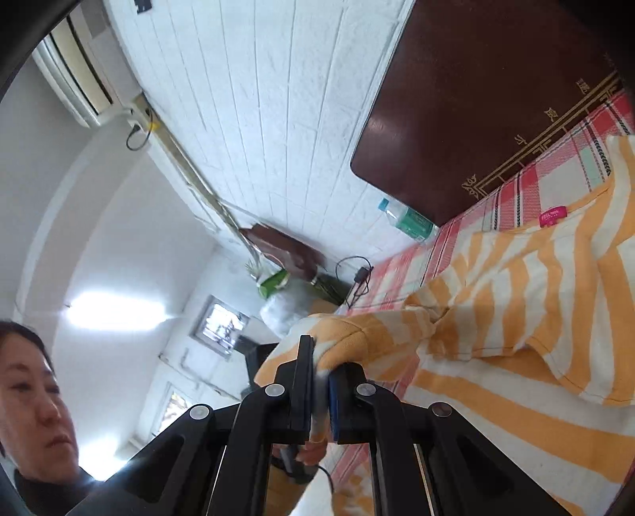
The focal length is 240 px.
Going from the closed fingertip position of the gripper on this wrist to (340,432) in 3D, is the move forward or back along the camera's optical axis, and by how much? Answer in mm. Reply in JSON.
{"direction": "back", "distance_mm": 64}

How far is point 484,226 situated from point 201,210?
1786 millimetres

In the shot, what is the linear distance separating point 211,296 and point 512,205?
2.785 meters

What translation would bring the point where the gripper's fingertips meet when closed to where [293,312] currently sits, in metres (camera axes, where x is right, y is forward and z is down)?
(-0.155, 1.391, 0.185)

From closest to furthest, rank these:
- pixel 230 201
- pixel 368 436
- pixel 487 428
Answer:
pixel 368 436, pixel 487 428, pixel 230 201

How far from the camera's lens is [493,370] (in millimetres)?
184

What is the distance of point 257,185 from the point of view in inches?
34.43

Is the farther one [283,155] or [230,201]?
[230,201]

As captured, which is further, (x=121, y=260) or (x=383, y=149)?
(x=121, y=260)

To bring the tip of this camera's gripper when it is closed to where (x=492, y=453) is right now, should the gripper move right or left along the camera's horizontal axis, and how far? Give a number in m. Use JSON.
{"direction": "right", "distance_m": 0.049}

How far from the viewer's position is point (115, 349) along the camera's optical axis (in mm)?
1436

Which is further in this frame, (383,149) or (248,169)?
(248,169)

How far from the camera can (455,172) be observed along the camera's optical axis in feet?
1.202

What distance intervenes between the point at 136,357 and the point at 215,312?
1073 millimetres

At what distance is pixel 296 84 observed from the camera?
36.6 centimetres

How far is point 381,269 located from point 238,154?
645 mm

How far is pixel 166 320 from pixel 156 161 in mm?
1720

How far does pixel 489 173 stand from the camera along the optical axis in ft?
1.035

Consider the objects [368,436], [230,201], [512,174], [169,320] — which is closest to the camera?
[368,436]

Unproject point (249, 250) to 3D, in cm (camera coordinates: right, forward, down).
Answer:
(-54.9, 189.5, -21.6)

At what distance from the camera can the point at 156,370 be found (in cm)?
229.9

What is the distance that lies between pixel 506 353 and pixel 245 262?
105.89 inches

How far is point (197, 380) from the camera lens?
235.9 centimetres

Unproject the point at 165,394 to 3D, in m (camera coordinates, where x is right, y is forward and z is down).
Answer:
(-1.829, 2.260, 1.401)

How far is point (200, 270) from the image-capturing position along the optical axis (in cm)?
252.8

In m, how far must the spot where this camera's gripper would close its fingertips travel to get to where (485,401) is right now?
0.185

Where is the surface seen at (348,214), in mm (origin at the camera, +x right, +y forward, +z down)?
(96, 765, -203)
